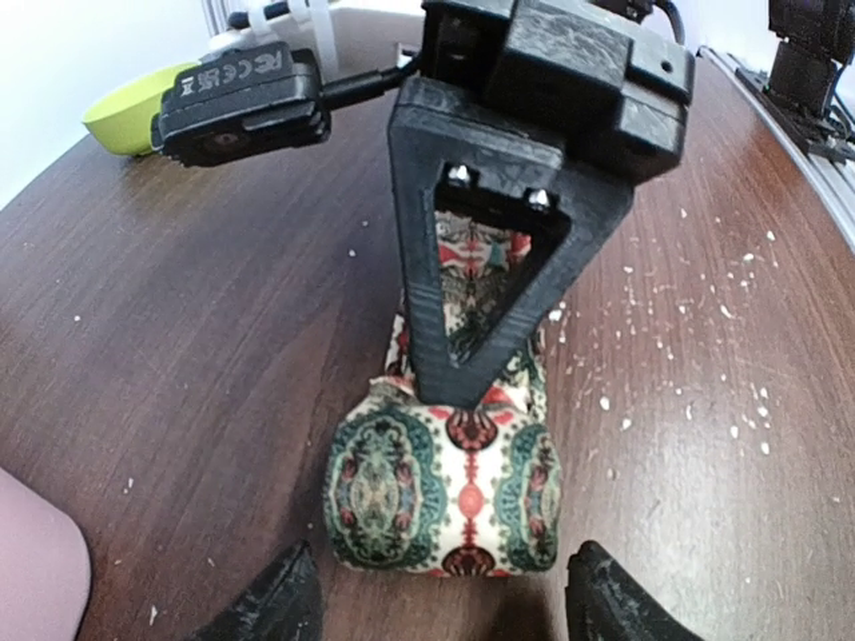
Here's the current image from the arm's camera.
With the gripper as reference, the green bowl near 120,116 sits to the left.
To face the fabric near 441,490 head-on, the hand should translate 0 cm to the left and 2 cm up.
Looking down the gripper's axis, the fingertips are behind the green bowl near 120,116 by 23 cm.
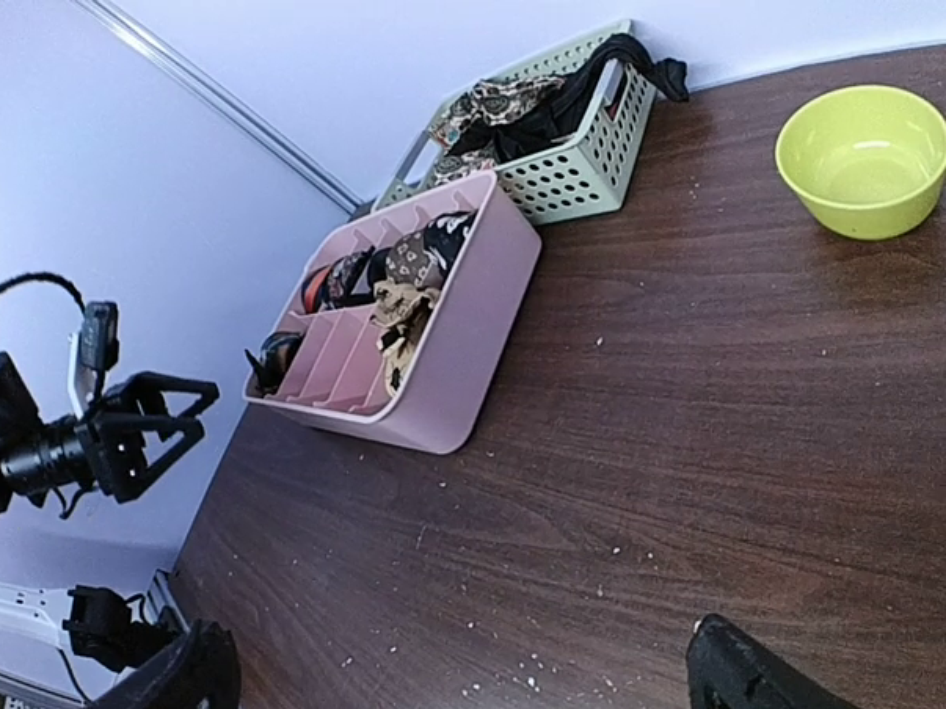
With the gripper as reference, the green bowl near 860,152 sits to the right.
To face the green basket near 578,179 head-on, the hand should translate 10 cm to the right and 7 cm up.
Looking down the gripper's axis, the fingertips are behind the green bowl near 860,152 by 23 cm.
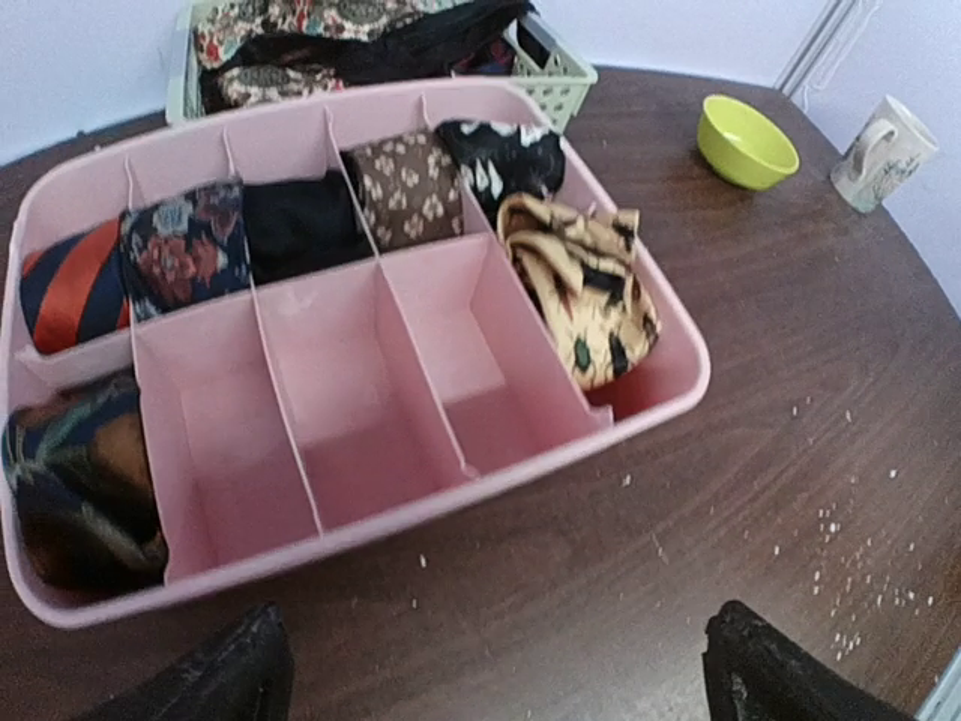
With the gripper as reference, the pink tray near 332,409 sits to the left.
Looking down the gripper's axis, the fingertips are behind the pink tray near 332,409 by 16 cm.
